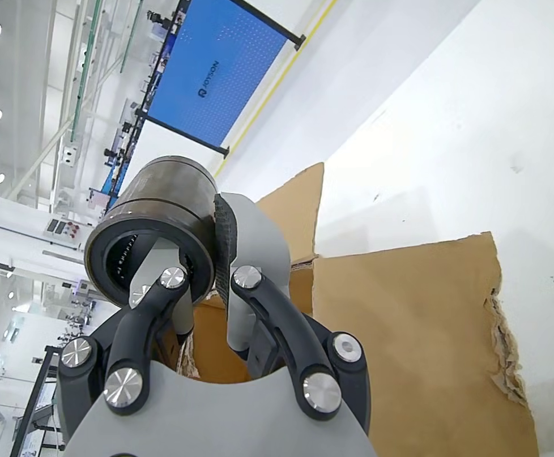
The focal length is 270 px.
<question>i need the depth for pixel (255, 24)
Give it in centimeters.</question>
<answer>Maybe 232.1 centimeters.</answer>
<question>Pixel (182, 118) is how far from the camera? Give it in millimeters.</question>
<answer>2890 millimeters.</answer>
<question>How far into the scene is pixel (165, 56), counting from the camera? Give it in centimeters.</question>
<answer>That's 238.2 centimeters.</answer>
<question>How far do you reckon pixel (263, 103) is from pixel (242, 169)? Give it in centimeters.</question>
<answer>Around 77.1 centimeters, point to point.</answer>
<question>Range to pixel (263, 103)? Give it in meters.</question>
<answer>2.908 meters from the camera.</answer>
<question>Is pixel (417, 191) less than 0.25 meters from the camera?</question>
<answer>No</answer>
